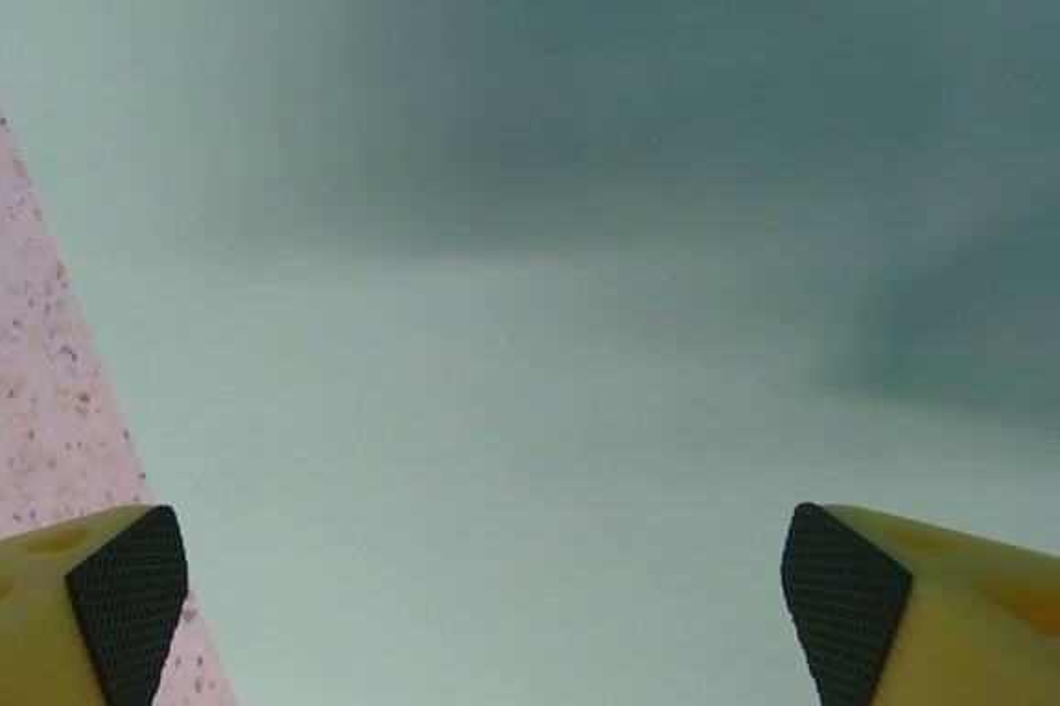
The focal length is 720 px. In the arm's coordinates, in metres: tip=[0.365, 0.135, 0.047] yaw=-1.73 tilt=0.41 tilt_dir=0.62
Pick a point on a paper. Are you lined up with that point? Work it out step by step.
Paper: pixel (463, 338)
Where the gripper would land: (545, 431)
Gap right in the image ~ -0.015 m
Gap up in the image ~ 0.017 m
Image right, in the arm's axes = (cos(yaw), sin(yaw)) = (cos(-1.73), sin(-1.73)) = (-0.159, -0.987)
Image up, in the arm's axes = (-sin(yaw), cos(yaw)) = (0.987, -0.159)
Move = gap right * image right + gap up * image up = -0.015 * (-0.159, -0.987) + 0.017 * (0.987, -0.159) = (0.019, 0.012) m
Goal = tip + move = (0.365, 0.135) + (0.019, 0.012) = (0.384, 0.147) m
Distance to move = sqrt(0.019**2 + 0.012**2) = 0.022 m
Lined up (within 0.02 m)? 0.022 >= 0.02, so no
